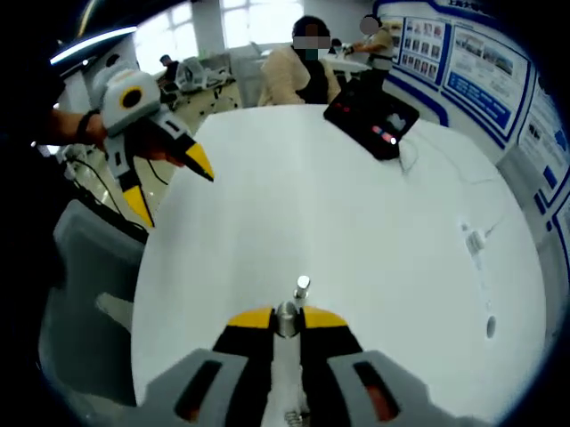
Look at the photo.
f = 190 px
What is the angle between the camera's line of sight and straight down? 36°
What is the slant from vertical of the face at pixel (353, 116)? 40°
